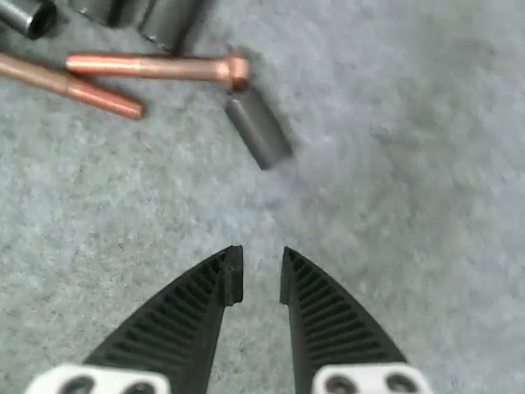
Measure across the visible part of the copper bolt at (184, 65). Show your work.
Actual span ≈ 7.5 cm
Edges: (70, 53), (249, 72)
Span in the image = √((249 - 70)² + (72 - 53)²) = 180 px
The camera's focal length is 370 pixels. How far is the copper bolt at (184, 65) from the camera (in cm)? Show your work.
Distance = focal length · actual span / span in the image = 370 · 7.5 / 180 = 15.4 cm
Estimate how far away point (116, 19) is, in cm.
15.4
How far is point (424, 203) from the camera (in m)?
0.206
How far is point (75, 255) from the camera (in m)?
0.177
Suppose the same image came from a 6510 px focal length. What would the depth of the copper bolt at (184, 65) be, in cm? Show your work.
Distance = focal length · actual span / span in the image = 6510 · 7.5 / 180 = 271.2 cm
